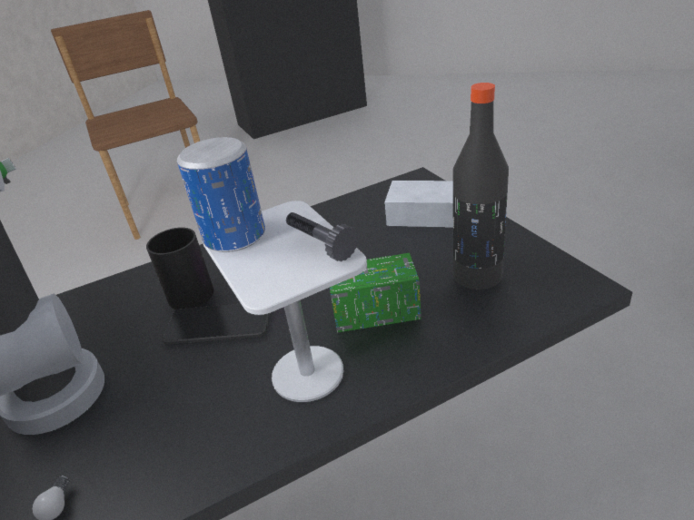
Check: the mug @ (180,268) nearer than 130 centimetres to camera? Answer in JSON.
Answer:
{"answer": true}
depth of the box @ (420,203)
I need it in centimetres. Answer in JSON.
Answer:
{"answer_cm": 96}
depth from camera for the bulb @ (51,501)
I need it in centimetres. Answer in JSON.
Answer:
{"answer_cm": 58}
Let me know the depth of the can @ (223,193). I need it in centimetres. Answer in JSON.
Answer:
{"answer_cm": 56}
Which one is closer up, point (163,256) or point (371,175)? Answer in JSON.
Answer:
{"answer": "point (163,256)"}
